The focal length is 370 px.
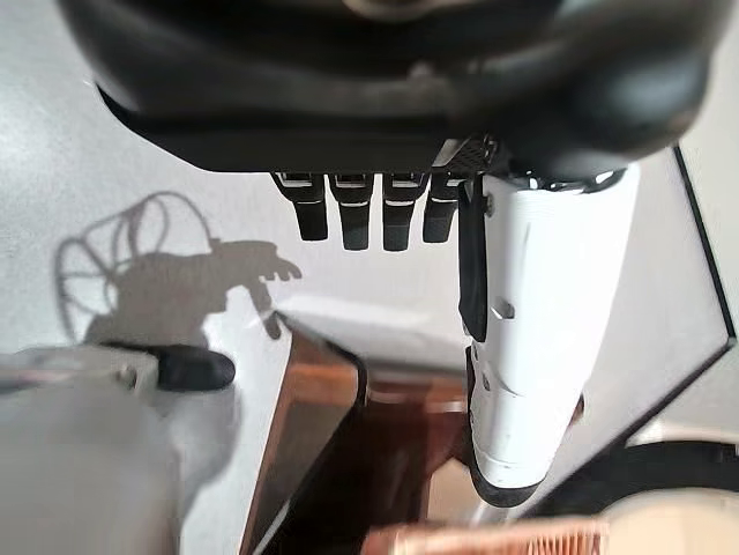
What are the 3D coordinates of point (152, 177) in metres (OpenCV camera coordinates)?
(-0.372, -0.157, 0.614)

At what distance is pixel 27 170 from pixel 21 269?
0.475 feet

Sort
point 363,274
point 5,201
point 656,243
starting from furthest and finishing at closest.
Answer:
1. point 656,243
2. point 363,274
3. point 5,201

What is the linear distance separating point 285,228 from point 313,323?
188 mm

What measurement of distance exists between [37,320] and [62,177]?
212 millimetres

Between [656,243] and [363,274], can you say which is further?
[656,243]

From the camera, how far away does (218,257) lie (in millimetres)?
648

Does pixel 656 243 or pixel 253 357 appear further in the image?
pixel 656 243

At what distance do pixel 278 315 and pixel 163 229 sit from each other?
236 millimetres

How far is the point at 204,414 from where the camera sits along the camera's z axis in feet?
1.998

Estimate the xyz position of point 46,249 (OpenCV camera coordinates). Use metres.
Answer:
(-0.480, -0.035, 0.538)

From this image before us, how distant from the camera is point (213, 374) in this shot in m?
0.619

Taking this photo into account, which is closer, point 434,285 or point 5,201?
point 5,201

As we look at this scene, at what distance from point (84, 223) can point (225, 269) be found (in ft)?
0.685

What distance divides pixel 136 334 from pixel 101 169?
0.862ft

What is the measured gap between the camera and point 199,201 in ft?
2.112

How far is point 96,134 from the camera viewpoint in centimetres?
58.3

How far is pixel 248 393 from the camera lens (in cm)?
64.4

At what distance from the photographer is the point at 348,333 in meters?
0.746

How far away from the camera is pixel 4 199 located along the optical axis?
0.522 meters

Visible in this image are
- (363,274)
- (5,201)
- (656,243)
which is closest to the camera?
(5,201)

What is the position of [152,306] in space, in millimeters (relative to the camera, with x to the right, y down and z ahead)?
(-358, 53, 592)

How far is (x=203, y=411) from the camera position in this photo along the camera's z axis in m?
0.609
